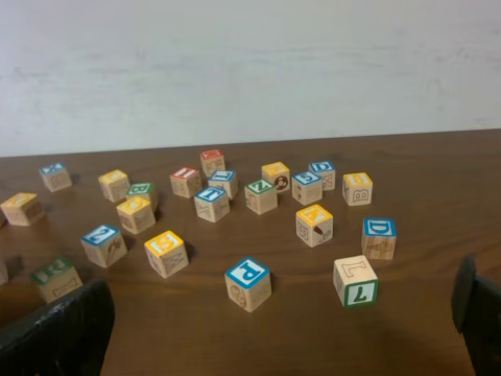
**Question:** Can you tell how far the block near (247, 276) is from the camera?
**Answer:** 29.5 cm

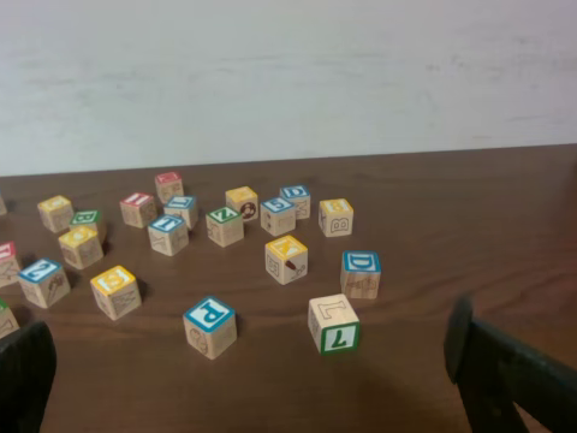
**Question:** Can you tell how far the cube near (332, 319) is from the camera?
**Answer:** 29.0 cm

